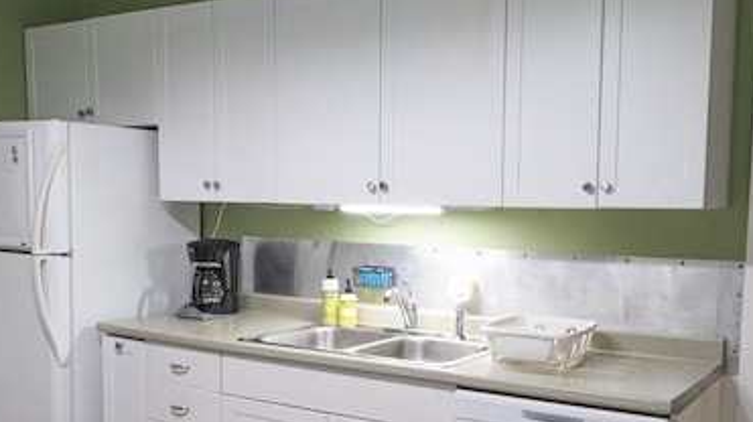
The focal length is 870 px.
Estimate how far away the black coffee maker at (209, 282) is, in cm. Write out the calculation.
Opposite edges: (208, 238), (208, 315)
True span: about 31.8 cm
Apparent span = 315 - 238 = 77 px
Depth = focal length * true span / apparent span = 870 * 31.8 / 77 = 359.3 cm
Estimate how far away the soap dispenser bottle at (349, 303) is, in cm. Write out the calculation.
Opposite edges: (348, 279), (348, 327)
True span: about 18.6 cm
Apparent span = 327 - 279 = 48 px
Depth = focal length * true span / apparent span = 870 * 18.6 / 48 = 337.1 cm
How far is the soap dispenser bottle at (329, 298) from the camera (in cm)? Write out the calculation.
Opposite edges: (329, 271), (329, 326)
True span: about 21.2 cm
Apparent span = 326 - 271 = 55 px
Depth = focal length * true span / apparent span = 870 * 21.2 / 55 = 335.3 cm
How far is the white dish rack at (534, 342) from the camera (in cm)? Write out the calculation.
Opposite edges: (485, 336), (592, 345)
True span: about 31.9 cm
Apparent span = sqrt((592 - 485)^2 + (345 - 336)^2) = 107 px
Depth = focal length * true span / apparent span = 870 * 31.9 / 107 = 259.4 cm
